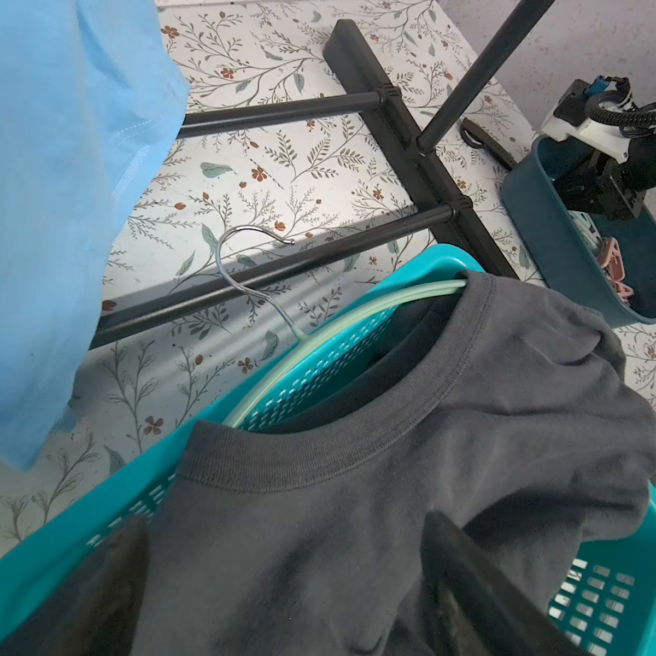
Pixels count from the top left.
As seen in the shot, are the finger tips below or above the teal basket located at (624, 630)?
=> above
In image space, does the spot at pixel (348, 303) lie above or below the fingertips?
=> above
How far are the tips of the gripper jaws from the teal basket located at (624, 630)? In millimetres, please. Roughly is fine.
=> 64 millimetres
